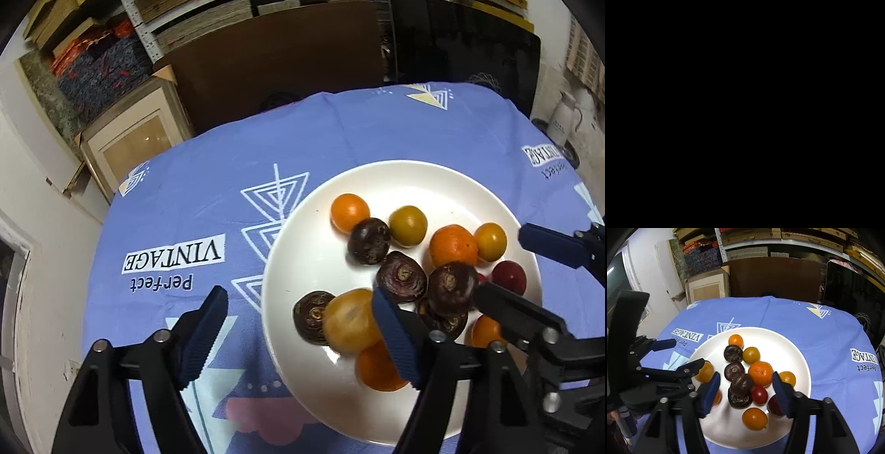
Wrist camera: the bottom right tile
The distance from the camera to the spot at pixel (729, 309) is forty centimetres.
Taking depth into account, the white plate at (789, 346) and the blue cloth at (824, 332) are fifteen centimetres apart.
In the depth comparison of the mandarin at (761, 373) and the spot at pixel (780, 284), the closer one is the mandarin at (761, 373).
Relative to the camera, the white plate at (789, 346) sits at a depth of twenty-one centimetres.
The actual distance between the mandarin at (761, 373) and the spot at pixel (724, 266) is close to one hundred one centimetres.
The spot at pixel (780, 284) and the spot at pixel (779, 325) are seventy centimetres apart.
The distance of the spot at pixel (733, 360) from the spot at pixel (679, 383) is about thirteen centimetres.
